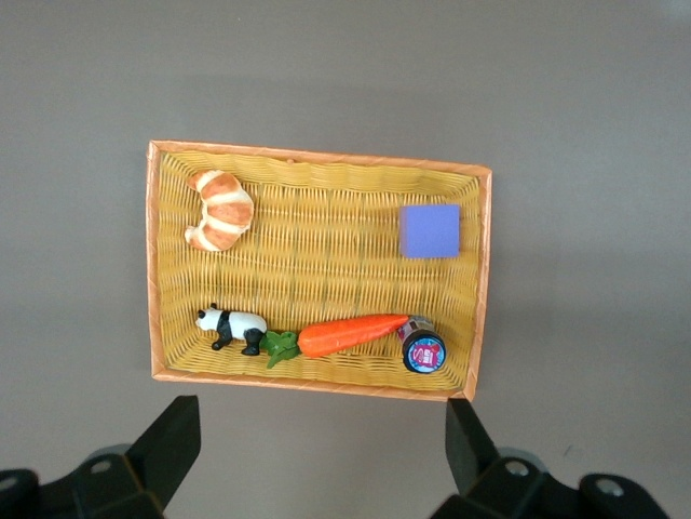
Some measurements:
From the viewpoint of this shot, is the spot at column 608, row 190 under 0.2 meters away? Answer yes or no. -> No.
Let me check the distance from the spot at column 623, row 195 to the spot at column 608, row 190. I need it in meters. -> Approximately 0.021 meters.
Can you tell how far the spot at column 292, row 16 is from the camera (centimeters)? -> Approximately 51.6 centimeters.
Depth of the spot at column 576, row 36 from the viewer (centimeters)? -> Approximately 52.1 centimeters.
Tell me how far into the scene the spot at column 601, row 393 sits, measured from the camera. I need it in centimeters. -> Approximately 57.5 centimeters.
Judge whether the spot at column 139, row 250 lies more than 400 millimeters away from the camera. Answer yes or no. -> Yes.
